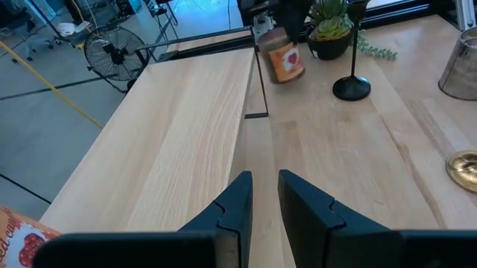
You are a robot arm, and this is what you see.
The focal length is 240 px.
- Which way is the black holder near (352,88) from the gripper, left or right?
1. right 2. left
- 1
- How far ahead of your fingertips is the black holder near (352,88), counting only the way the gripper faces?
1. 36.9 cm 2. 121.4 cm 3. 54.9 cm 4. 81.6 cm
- 1
